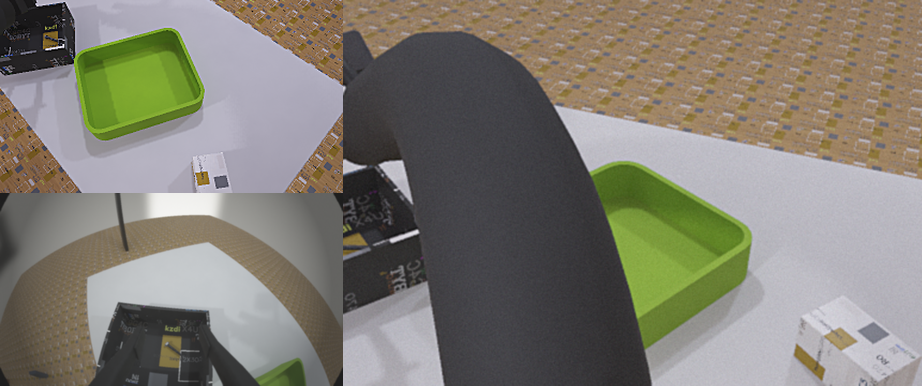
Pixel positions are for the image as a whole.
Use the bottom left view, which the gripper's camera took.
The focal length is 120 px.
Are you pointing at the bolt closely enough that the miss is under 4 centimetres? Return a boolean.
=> false
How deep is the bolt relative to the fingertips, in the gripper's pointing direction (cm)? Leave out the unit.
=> 8
